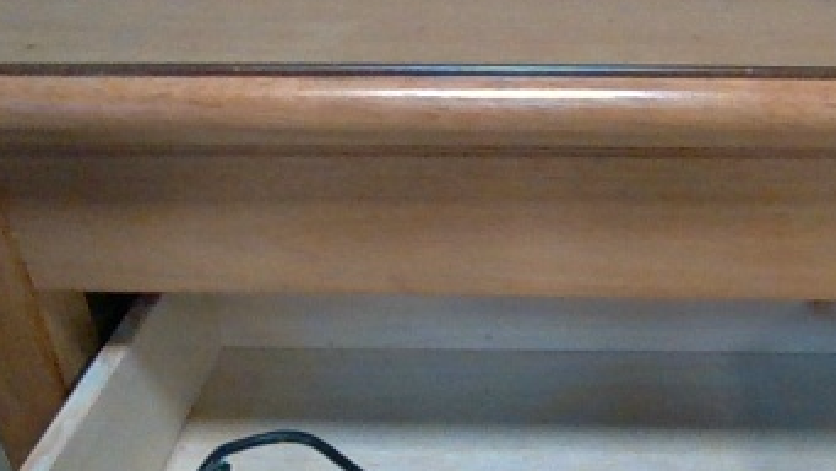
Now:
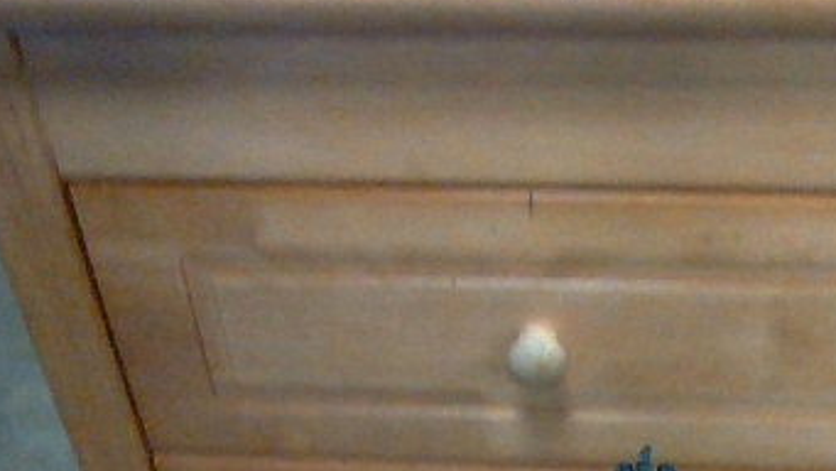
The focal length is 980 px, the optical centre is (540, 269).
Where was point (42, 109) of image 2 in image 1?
[15, 223]
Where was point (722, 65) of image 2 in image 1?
[712, 181]
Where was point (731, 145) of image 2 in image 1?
[722, 259]
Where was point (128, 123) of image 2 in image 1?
[104, 237]
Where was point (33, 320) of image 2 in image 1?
[7, 427]
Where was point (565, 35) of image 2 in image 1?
[551, 153]
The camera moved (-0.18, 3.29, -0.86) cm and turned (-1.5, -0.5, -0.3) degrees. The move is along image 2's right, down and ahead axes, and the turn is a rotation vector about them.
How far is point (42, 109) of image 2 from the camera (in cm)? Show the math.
In image 1: (15, 223)
Lens distortion: small
With the camera's turn undone = (15, 223) rotated by (1.5, 0.5, 0.3) degrees = (25, 195)
Shift in y = 195 − 109 = 86 px
Pixels from centre = 195 − 269 = -74 px
Depth = (focal length × move down − pixels from centre × move ahead) / shift = (980 × 3.29 − (-74) × (-0.86)) / 86 = (3224.2 − 63.64) / 86 = 3160.56 / 86 = 36.8 cm
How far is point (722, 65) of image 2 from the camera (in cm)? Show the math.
In image 1: (712, 181)
Lens distortion: small
With the camera's turn undone = (712, 181) rotated by (1.5, 0.5, 0.3) degrees = (722, 156)
Shift in y = 156 − 65 = 91 px
Pixels from centre = 156 − 269 = -113 px
Depth = (focal length × move down − pixels from centre × move ahead) / shift = (980 × 3.29 − (-113) × (-0.86)) / 91 = (3224.2 − 97.18) / 91 = 3127.02 / 91 = 34.4 cm
